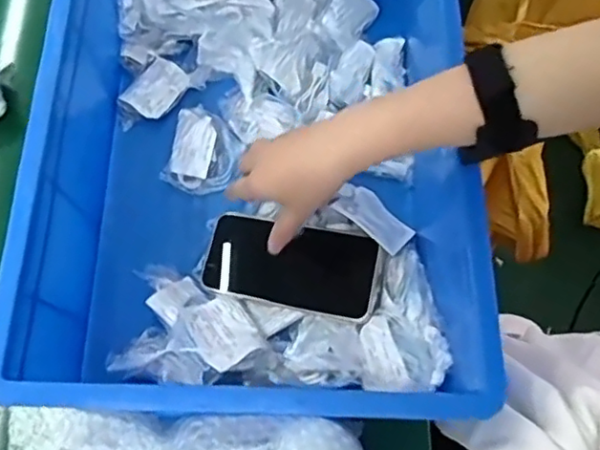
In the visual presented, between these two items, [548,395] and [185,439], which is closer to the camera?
[185,439]

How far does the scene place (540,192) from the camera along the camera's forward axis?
96.5 cm

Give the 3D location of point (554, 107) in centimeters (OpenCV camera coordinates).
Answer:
(16.2, -7.6, 39.4)

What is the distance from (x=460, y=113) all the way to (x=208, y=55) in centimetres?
34.3

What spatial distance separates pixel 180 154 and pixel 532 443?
0.392 metres

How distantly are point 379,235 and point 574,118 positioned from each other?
0.683 ft

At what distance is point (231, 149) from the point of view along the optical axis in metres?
0.614

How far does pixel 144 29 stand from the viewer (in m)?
0.628

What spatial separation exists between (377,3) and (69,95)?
367 mm

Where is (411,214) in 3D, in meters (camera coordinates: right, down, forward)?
(0.109, -0.012, 0.610)

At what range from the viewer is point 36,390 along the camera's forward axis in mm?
407

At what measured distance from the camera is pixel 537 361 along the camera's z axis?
48.6 cm

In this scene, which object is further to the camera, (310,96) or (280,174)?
(310,96)

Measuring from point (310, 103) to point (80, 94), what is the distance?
22.9 cm

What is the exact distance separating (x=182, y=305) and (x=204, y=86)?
23.1 centimetres

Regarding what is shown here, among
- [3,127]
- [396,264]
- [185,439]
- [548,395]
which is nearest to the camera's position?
[185,439]

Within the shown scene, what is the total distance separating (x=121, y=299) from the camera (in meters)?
0.582

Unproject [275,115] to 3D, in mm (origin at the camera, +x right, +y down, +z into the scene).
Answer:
(-26, -114, 622)

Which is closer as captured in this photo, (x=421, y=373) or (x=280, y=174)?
(x=280, y=174)

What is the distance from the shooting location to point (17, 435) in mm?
501

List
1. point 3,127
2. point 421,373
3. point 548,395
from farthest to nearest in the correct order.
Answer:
point 3,127 → point 421,373 → point 548,395

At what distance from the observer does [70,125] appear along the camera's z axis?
1.666ft

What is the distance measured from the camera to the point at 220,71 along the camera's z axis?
0.642m
